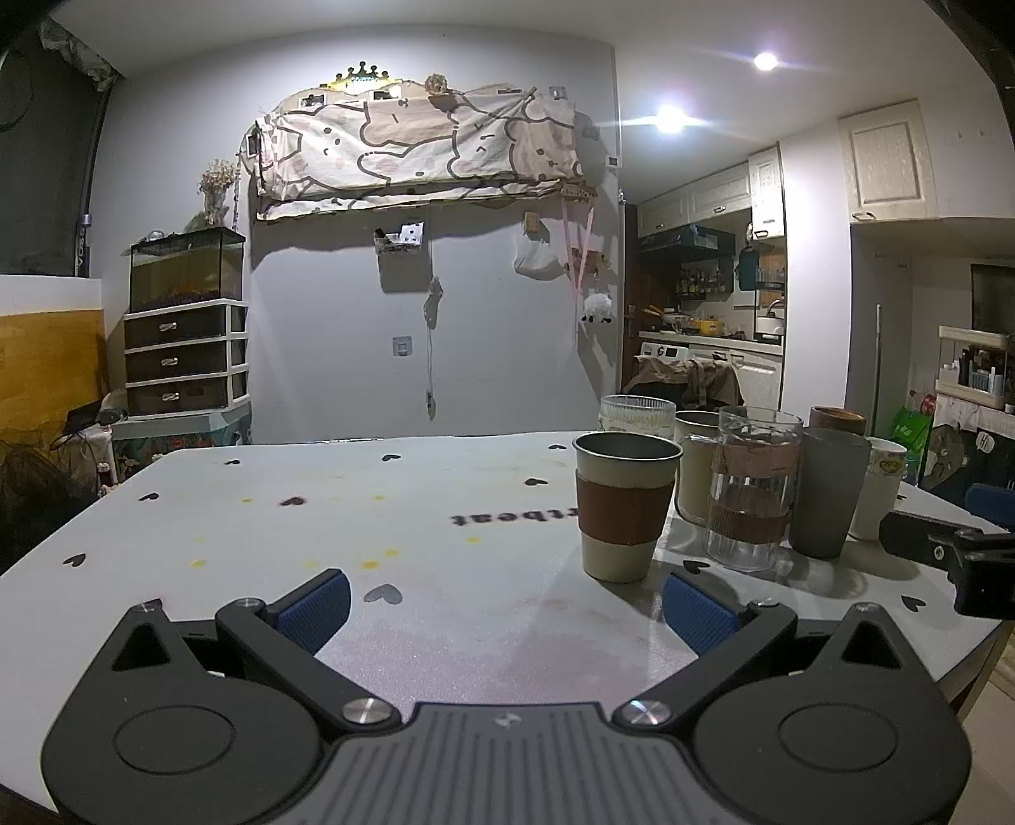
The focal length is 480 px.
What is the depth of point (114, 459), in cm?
92.5
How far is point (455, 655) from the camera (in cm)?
26.9
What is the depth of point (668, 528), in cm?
44.5
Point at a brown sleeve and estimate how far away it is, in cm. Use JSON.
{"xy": [625, 506], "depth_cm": 32.3}
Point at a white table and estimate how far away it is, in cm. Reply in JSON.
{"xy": [413, 520], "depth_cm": 46.6}
